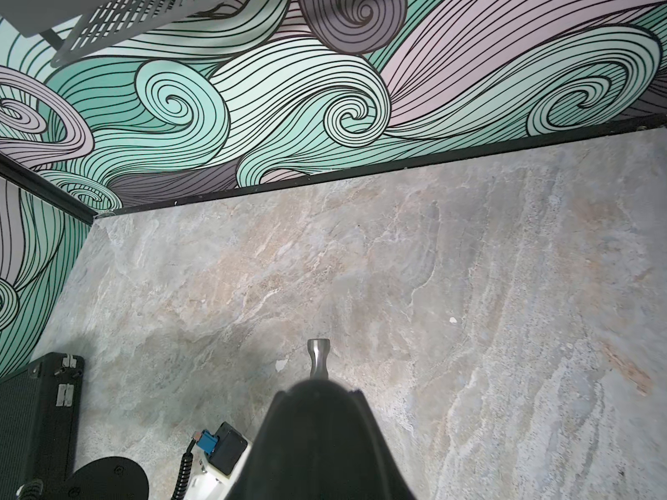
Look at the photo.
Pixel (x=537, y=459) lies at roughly 312 mm from the camera.
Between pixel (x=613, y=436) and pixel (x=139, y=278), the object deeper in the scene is pixel (x=139, y=278).
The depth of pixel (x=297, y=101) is 451 mm.
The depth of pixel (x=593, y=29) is 372 mm.
